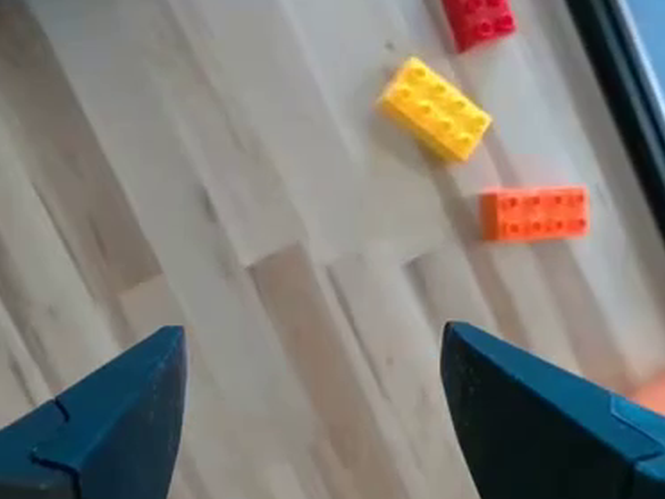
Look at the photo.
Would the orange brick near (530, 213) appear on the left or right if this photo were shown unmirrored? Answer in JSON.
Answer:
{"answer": "right"}
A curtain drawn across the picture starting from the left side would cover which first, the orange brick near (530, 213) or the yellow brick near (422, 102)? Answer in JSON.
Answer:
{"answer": "the yellow brick"}
